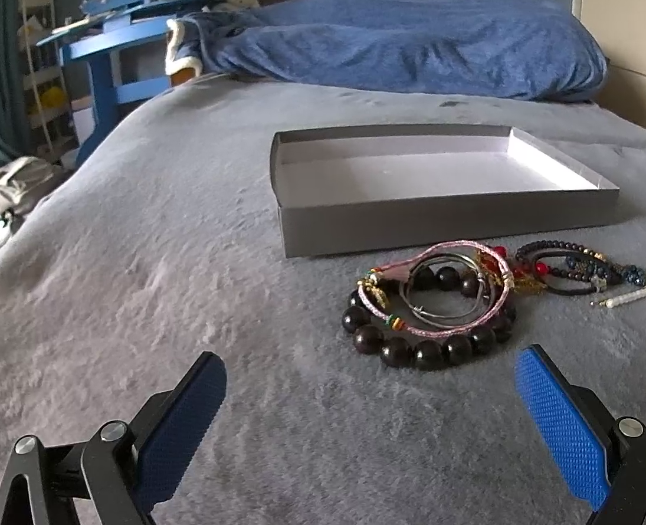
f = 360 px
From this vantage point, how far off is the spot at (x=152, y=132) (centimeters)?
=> 50.8cm
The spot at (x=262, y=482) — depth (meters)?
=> 0.115m
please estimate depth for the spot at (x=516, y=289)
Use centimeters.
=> 19.0cm
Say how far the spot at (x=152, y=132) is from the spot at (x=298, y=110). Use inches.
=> 10.2in
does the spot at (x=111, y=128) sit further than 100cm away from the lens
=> Yep
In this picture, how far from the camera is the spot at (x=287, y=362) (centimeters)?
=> 16.6cm
